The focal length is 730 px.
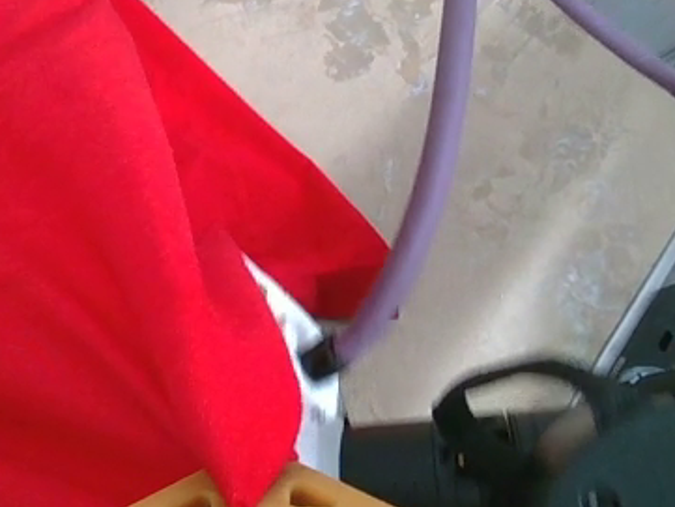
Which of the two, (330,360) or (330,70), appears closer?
(330,360)

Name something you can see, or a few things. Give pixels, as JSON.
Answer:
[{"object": "purple cable", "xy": [445, 146]}]

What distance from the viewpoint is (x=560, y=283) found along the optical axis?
480 mm

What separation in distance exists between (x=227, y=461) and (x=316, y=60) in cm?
39.8

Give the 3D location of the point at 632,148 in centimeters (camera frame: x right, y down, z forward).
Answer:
(20.8, -7.5, 54.5)

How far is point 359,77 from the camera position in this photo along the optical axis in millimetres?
463

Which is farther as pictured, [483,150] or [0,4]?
[483,150]

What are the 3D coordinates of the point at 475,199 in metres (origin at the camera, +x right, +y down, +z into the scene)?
(0.085, -0.034, 0.472)

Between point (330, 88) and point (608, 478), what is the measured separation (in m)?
0.344

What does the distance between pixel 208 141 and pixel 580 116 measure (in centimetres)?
29.7

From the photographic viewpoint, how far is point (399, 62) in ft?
1.575

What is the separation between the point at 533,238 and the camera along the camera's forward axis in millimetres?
482

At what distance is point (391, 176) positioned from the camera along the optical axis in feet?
1.475

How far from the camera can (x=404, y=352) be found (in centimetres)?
41.6

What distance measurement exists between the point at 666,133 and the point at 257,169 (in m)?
0.352

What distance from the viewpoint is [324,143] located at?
0.437 meters

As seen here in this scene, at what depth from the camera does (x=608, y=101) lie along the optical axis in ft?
1.806

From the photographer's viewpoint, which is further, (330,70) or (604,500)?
(330,70)
